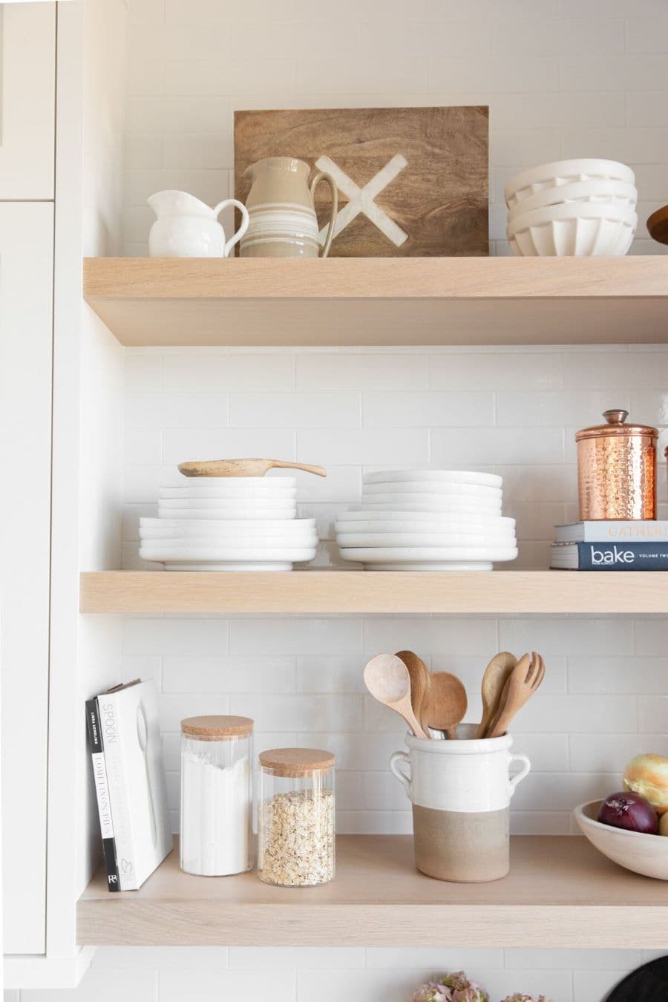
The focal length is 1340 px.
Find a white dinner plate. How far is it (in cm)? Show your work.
Location: (227, 553)
Edges: (139, 553), (314, 553)
Span in pixels = 314 - 139 = 175 px
Physical span ≈ 25.1 cm
Depth = focal length * physical span / span in pixels = 1340 * 25.1 / 175 = 192.2 cm
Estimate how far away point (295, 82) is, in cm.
227.9
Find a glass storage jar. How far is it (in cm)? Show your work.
Location: (215, 795)
Edges: (215, 875), (217, 716)
Span in pixels = sqrt((217 - 215)^2 + (875 - 716)^2) = 159 px
Physical span ≈ 23.5 cm
Depth = focal length * physical span / span in pixels = 1340 * 23.5 / 159 = 198.1 cm
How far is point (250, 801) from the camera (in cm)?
200.6
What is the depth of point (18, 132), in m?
1.896
